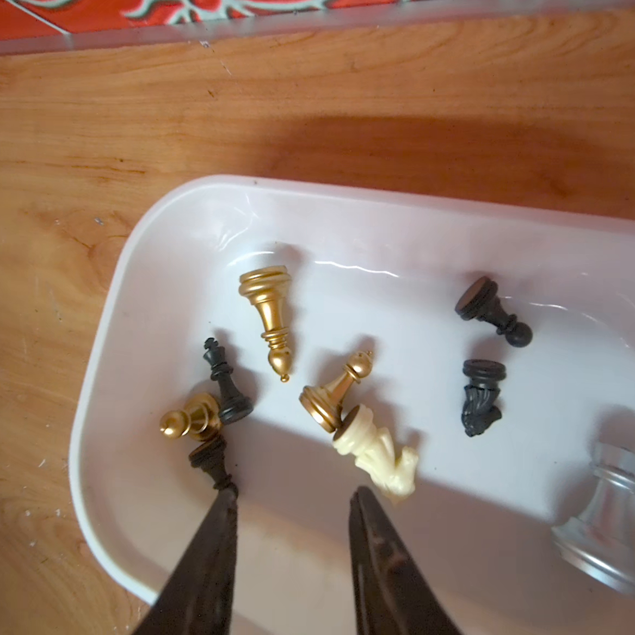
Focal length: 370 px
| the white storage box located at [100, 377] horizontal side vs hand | left |
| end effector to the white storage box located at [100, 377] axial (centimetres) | 7 |
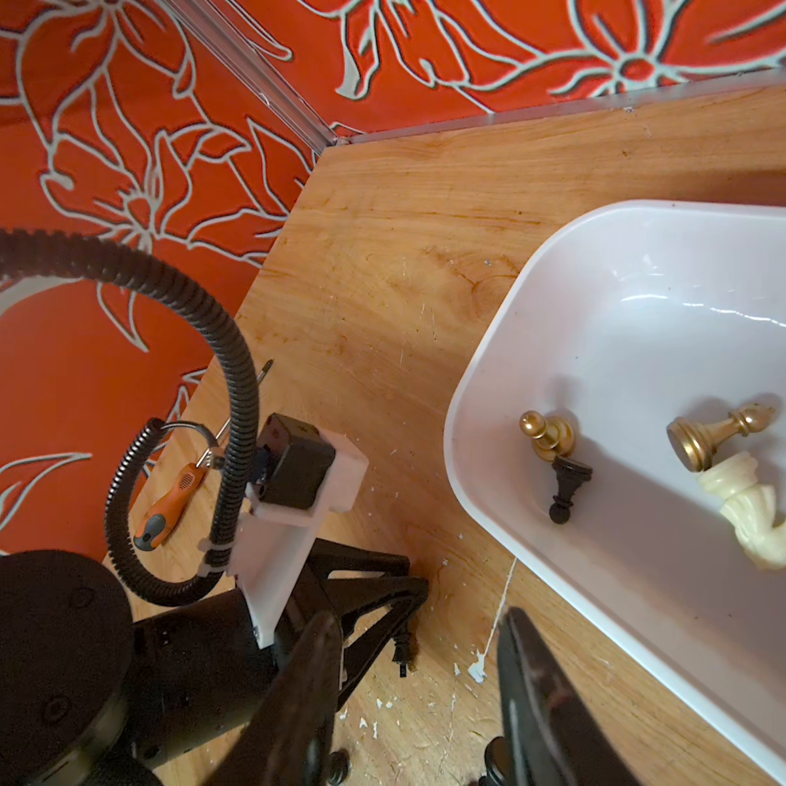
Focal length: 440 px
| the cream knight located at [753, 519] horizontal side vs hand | right |
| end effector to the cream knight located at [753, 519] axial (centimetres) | 8 |
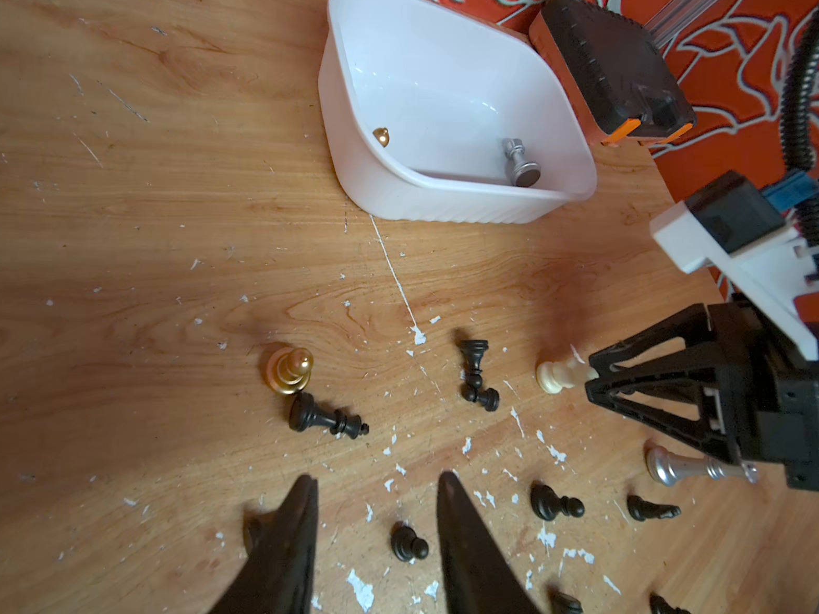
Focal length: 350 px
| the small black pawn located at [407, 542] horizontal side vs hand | right |
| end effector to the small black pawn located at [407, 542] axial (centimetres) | 5 |
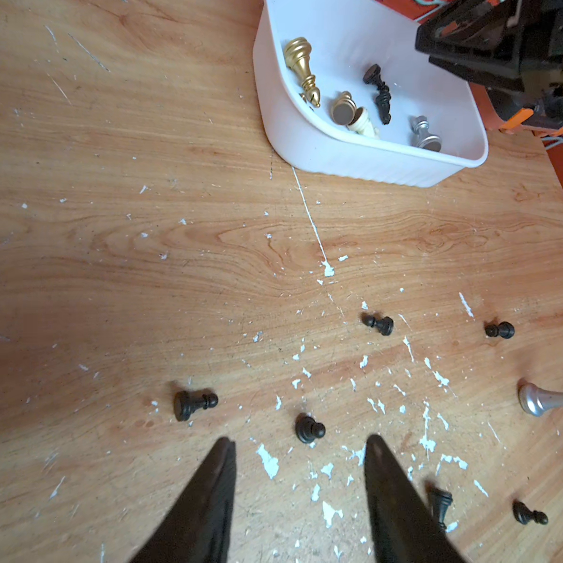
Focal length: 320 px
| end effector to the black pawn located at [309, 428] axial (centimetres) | 8 |
